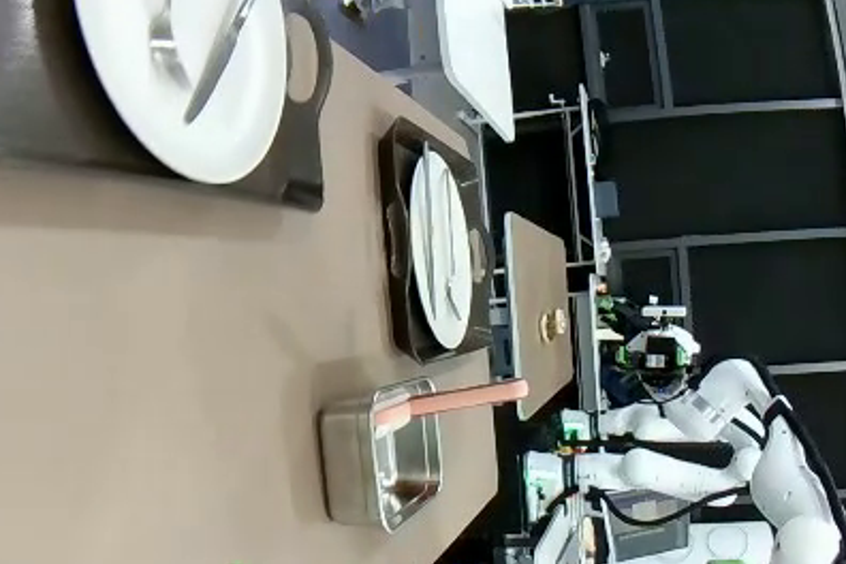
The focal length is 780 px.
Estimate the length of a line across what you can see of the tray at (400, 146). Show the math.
Physical size ≈ 28.5 cm
Opposite edges: (431, 135), (447, 357)
Apparent size = √((447 - 431)² + (357 - 135)²) = 223 px
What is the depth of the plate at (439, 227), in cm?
99.3
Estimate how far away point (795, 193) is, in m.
4.135
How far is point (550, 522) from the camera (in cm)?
245.3
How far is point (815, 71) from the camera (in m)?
3.969
